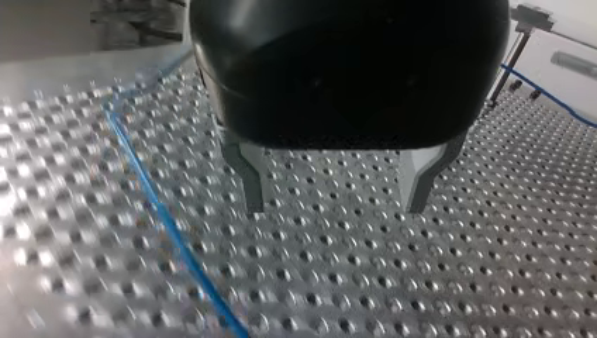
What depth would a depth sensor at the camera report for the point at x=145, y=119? Its depth is about 0.303 metres.
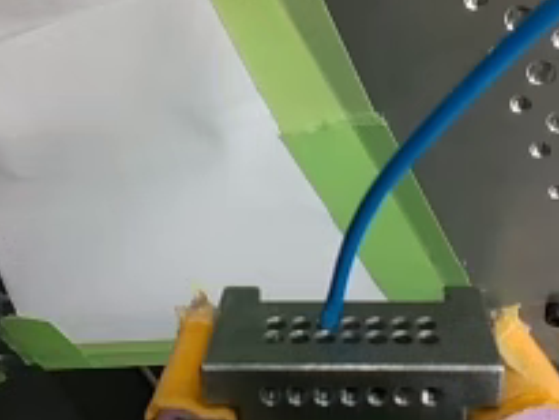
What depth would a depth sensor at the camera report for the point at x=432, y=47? Its depth is about 0.257 metres.
